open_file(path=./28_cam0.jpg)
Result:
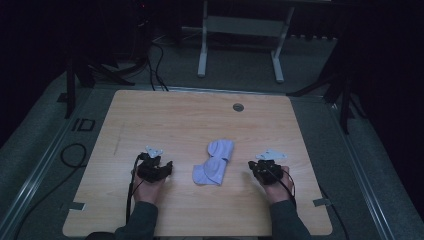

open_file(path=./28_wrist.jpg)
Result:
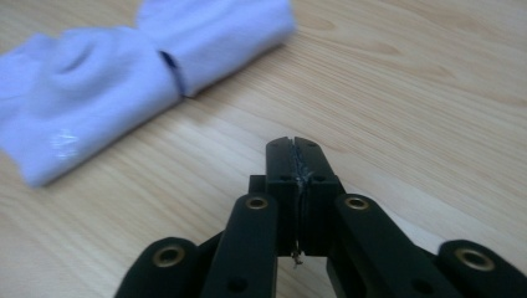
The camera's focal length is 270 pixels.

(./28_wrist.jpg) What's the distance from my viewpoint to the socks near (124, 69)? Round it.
6 in.
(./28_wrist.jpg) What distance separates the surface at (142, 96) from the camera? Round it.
6 in.
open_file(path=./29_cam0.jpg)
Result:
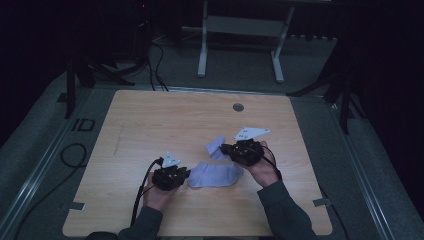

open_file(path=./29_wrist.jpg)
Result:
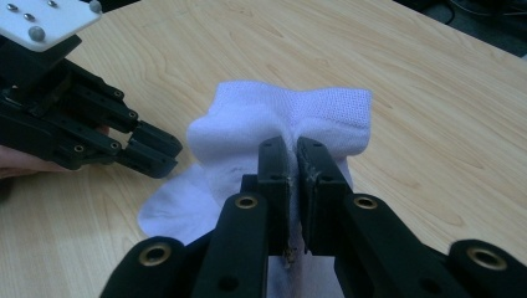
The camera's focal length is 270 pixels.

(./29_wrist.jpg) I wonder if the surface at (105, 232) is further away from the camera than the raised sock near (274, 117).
Yes.
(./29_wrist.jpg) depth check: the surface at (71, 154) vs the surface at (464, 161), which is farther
The surface at (464, 161).
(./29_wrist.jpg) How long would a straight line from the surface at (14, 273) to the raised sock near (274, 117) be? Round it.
10 in.
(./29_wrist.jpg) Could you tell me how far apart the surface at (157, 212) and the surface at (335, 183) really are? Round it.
7 in.
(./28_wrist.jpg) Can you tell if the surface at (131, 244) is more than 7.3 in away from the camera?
No.
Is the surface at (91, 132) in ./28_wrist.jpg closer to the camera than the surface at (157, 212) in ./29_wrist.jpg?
Yes.
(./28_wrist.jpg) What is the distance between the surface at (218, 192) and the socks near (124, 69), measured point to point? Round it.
3 in.
